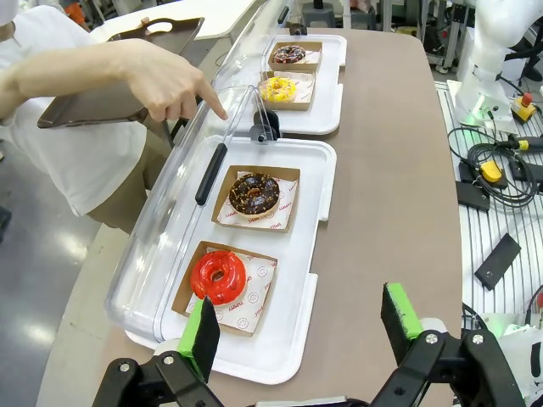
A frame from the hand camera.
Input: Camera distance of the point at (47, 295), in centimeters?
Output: The depth is 149.4 cm.
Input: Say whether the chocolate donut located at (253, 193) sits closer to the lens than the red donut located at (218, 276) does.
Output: no
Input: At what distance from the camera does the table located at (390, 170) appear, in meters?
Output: The camera is 0.581 m from the table located at (390, 170).
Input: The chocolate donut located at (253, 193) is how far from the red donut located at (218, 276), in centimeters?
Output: 16.4 cm or so.
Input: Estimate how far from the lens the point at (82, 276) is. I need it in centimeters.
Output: Around 152.0 cm.
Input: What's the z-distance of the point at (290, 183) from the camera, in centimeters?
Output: 58.9 cm.
